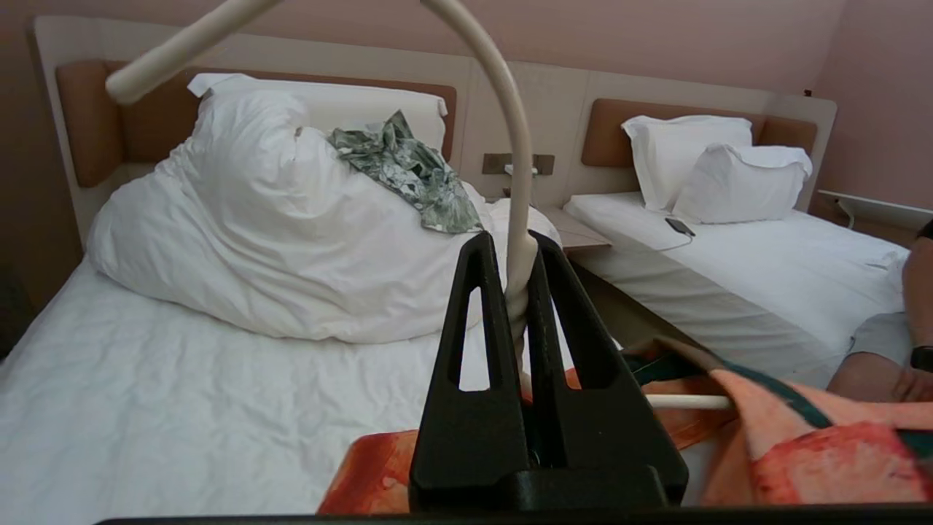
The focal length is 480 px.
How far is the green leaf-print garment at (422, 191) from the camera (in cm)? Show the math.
Actual size ~ 31.6 cm
Endpoints: (366, 130), (460, 233)
Size in the image = sqrt((460 - 366)**2 + (233 - 130)**2) = 139 px
Depth = focal length * actual size / size in the image = 480 * 31.6 / 139 = 109.1 cm
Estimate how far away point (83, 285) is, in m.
1.030
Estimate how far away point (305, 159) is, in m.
0.957
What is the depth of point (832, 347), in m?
1.226
